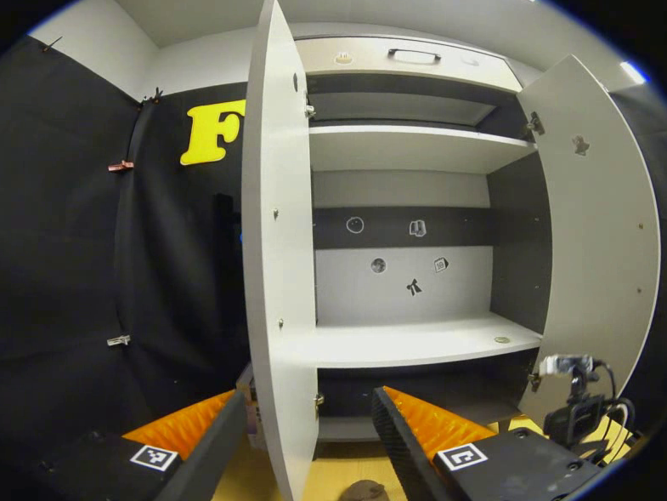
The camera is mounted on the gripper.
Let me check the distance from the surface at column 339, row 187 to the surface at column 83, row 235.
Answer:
823 mm
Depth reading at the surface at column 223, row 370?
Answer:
896 mm
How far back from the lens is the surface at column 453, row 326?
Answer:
577 mm
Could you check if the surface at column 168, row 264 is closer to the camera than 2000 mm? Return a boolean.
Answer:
true
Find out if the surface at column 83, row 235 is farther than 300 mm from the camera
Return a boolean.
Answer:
true
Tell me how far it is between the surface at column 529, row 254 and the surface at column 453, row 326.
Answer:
263 mm
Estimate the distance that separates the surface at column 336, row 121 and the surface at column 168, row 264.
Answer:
783 mm
